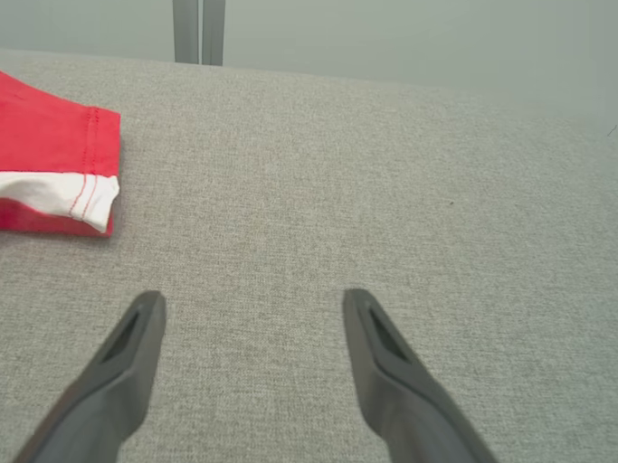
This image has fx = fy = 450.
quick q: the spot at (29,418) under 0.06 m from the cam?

No.

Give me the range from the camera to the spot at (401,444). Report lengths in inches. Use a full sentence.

The range from the camera to the spot at (401,444) is 3.0 in.

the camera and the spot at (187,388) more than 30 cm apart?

No.

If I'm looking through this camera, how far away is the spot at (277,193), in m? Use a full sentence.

From where the picture was taken, the spot at (277,193) is about 0.267 m away.

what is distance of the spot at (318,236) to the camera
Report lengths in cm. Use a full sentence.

The spot at (318,236) sits 24.7 cm from the camera.

